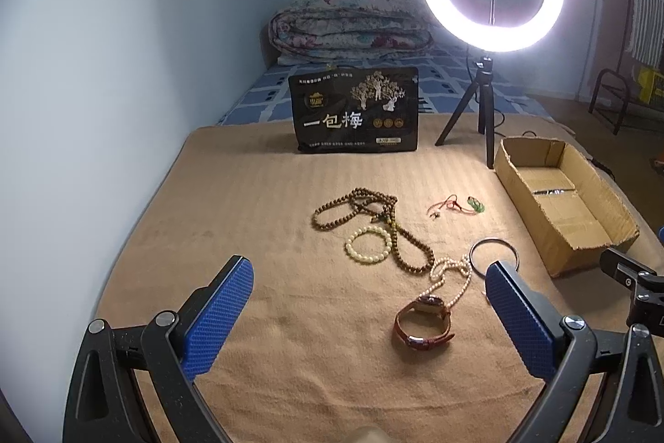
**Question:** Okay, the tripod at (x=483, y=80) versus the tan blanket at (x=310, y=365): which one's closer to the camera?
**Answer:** The tan blanket.

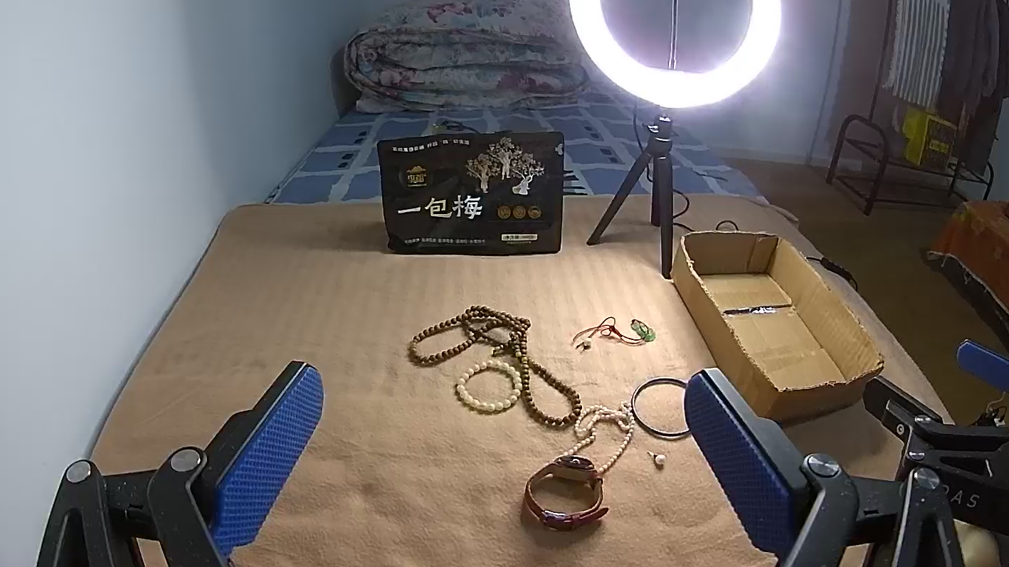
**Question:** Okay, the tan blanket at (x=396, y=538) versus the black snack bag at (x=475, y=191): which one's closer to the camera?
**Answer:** The tan blanket.

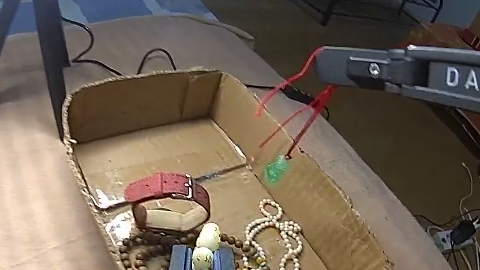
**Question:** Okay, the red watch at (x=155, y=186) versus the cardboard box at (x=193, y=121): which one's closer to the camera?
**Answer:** The red watch.

